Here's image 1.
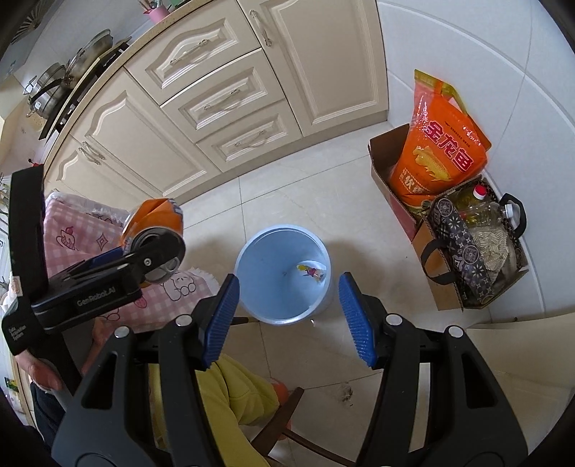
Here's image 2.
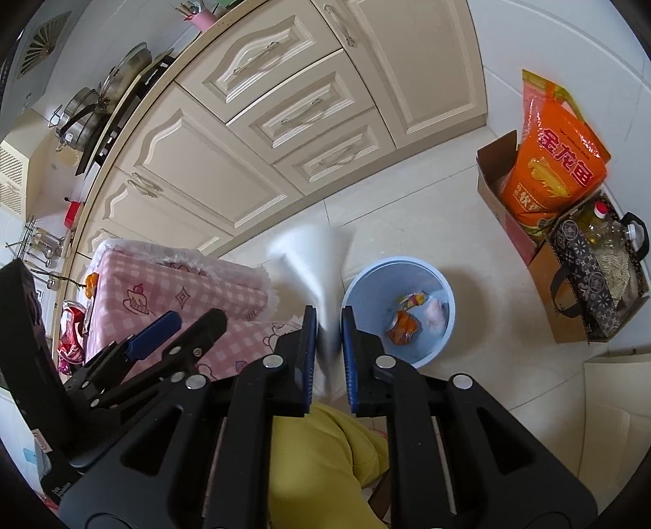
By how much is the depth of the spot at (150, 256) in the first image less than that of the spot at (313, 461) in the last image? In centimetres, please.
8.9 centimetres
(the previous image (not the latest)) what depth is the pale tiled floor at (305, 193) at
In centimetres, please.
about 89.5 centimetres
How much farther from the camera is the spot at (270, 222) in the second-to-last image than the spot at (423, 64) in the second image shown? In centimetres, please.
34.2 centimetres
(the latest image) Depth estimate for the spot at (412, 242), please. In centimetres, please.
about 80.0 centimetres
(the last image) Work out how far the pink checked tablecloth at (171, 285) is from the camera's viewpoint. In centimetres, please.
about 30.4 centimetres
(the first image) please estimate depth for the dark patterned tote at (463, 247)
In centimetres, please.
about 35.7 centimetres
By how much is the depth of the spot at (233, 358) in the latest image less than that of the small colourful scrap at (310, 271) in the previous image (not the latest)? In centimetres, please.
43.7 centimetres
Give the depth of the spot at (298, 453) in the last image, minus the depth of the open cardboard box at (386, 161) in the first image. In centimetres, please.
-51.1 centimetres
